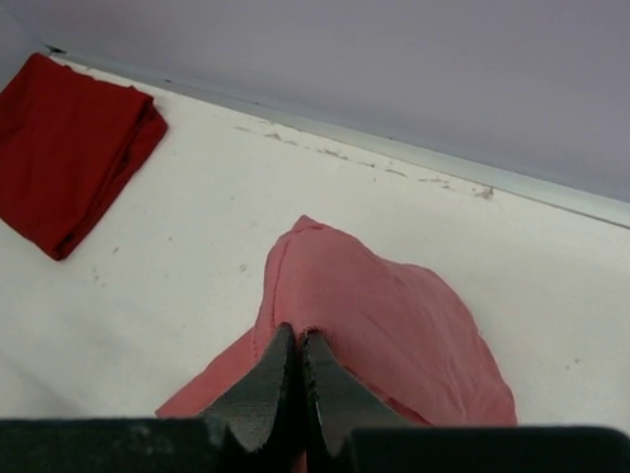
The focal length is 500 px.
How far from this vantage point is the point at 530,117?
15.07 inches

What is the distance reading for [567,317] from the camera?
39.1 cm

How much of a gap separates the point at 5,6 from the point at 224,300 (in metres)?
0.551

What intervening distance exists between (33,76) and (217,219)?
37.2 centimetres

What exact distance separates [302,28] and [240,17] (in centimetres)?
6.5

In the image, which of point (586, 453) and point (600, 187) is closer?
point (586, 453)

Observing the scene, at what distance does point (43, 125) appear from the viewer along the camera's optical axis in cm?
63.4

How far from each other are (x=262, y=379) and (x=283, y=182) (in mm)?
428

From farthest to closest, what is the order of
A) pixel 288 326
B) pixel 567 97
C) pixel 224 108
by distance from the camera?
pixel 224 108
pixel 567 97
pixel 288 326

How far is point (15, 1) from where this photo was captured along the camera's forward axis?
655mm

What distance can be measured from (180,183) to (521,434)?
557 mm

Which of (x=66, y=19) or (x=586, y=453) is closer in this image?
(x=586, y=453)

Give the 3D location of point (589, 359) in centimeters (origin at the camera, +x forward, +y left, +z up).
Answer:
(37.5, -20.8, -9.3)

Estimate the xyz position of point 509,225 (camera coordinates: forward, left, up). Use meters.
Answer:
(0.433, -0.167, 0.009)

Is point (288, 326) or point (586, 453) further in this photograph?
point (288, 326)

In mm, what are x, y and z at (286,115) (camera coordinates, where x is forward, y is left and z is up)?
(554, 32, 132)

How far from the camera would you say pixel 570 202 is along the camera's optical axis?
1.414 ft

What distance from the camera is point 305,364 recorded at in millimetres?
111

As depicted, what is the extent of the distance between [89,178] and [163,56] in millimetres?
168

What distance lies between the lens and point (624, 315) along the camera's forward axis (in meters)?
0.379

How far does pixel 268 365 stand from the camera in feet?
0.356

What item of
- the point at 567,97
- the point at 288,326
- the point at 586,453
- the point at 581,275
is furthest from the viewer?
the point at 581,275

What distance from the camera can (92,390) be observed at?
49.4cm
